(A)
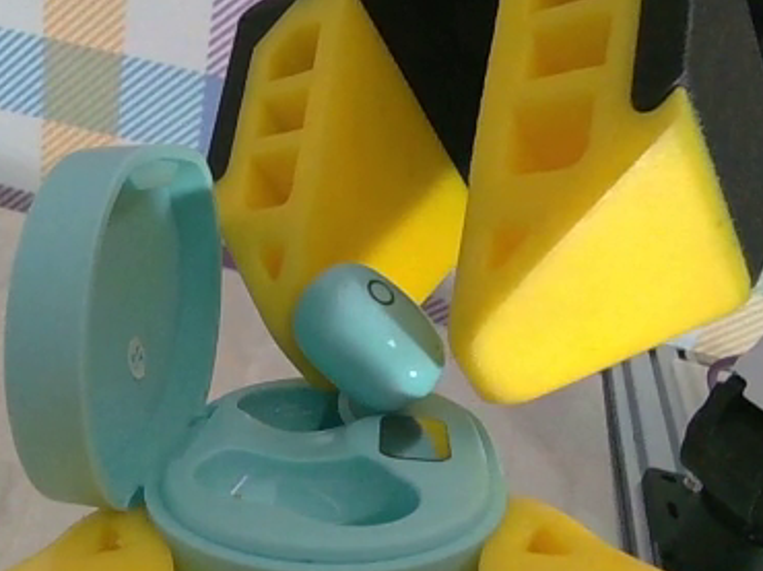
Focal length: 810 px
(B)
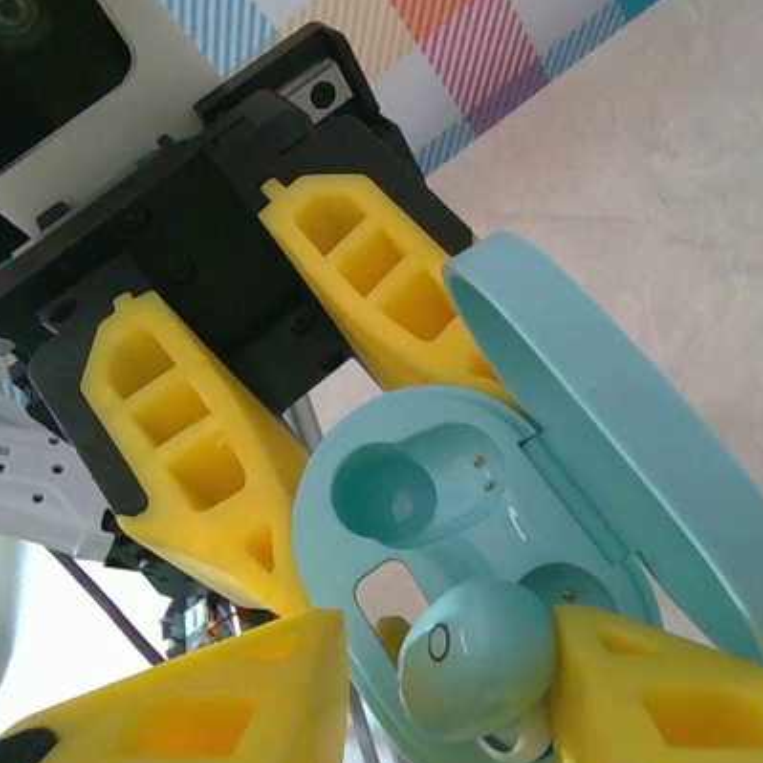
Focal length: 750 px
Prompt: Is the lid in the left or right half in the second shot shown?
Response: right

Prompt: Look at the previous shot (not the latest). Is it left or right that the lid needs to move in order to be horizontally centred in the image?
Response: right

